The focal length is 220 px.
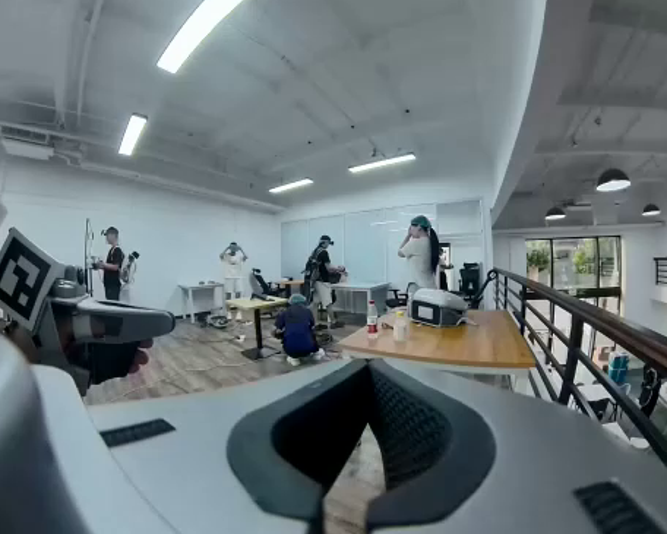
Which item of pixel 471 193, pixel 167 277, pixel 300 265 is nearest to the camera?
pixel 471 193

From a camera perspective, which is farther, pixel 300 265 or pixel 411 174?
pixel 300 265

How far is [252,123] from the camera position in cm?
363.1

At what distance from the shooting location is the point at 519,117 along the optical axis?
3.224 feet

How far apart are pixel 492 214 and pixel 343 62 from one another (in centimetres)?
363.8

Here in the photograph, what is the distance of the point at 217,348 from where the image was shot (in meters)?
3.050

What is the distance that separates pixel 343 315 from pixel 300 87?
4352 millimetres

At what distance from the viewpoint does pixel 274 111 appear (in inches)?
130.50

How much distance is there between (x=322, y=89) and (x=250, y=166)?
322.9cm

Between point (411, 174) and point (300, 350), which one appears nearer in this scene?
point (300, 350)

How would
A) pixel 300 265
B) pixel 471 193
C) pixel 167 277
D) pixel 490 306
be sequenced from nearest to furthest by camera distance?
pixel 471 193 → pixel 490 306 → pixel 167 277 → pixel 300 265

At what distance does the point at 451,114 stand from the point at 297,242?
15.540ft

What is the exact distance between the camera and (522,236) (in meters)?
4.841

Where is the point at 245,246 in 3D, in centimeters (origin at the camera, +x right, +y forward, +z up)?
(-235.8, 579.2, 52.0)

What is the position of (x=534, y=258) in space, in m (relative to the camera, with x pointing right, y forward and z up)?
(5.727, 4.760, 0.163)

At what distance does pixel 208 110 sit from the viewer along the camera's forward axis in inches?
123.48

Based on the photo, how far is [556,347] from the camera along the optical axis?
12.363 ft

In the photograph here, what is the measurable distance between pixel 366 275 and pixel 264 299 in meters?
2.515

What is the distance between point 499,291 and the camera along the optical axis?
3617 mm

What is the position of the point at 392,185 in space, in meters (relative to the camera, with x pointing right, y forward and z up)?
(1.262, 4.483, 1.796)

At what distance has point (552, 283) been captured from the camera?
14.712ft

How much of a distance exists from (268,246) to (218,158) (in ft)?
8.705

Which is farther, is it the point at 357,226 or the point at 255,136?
the point at 357,226
